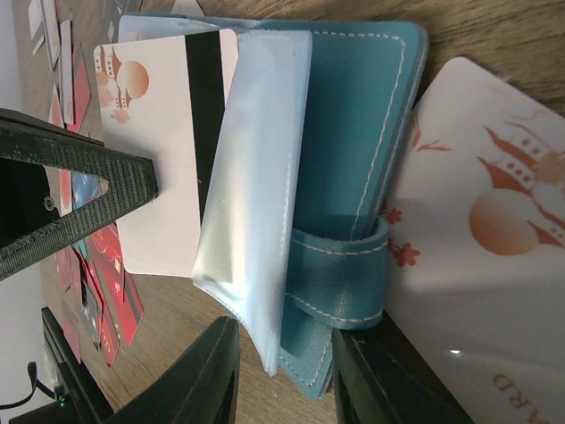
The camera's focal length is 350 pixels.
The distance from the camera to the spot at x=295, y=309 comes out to 9.8cm.
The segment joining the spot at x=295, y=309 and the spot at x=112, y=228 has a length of 19.7cm.
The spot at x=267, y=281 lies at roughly 9.5cm from the camera.
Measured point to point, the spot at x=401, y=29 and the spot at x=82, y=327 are 41.4cm apart.
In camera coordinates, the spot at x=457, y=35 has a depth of 6.9cm.
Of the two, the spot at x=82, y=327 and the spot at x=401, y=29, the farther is the spot at x=82, y=327.
